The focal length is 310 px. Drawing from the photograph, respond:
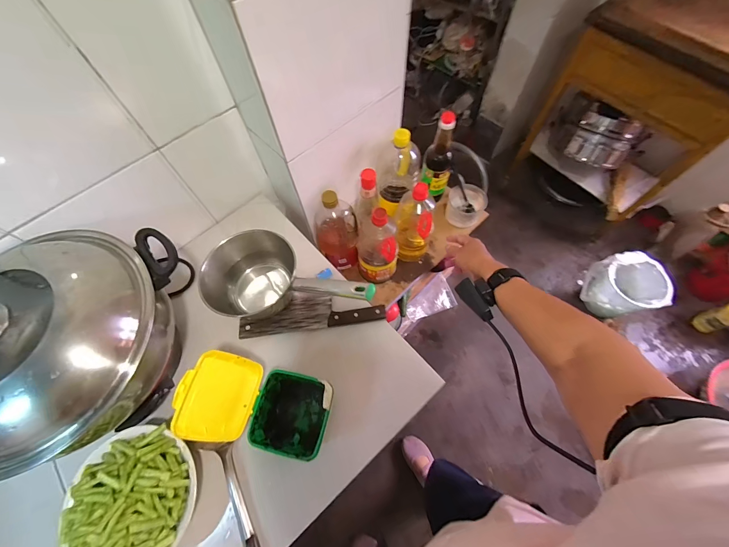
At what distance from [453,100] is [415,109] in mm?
234

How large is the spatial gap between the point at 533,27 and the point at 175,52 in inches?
50.61

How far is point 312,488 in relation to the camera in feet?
1.631

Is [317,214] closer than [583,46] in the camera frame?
Yes

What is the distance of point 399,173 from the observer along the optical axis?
806 millimetres

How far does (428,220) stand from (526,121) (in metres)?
1.065

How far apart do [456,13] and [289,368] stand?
73.01 inches

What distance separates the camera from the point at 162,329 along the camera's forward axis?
0.481 metres

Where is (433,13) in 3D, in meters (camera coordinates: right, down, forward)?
(0.360, -1.359, 1.609)

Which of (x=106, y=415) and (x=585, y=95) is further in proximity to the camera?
(x=585, y=95)

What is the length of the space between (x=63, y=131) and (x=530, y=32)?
1463mm

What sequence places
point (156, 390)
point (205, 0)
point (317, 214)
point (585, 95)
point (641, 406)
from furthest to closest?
point (585, 95) > point (317, 214) > point (156, 390) > point (205, 0) > point (641, 406)

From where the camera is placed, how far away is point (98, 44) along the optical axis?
395 mm

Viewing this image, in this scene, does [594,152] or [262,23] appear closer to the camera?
[262,23]

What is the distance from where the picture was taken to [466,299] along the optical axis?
0.493m

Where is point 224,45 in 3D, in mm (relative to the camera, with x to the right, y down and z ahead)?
(-222, -362, 490)

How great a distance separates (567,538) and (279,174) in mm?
750

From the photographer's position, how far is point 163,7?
41.7cm

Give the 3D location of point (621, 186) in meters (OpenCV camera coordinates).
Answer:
(1.116, -0.379, 1.339)

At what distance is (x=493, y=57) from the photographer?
138.6 cm

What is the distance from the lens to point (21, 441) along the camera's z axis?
0.389 m

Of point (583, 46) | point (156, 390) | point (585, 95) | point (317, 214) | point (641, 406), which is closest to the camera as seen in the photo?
point (641, 406)

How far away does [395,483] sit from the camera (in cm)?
105.0
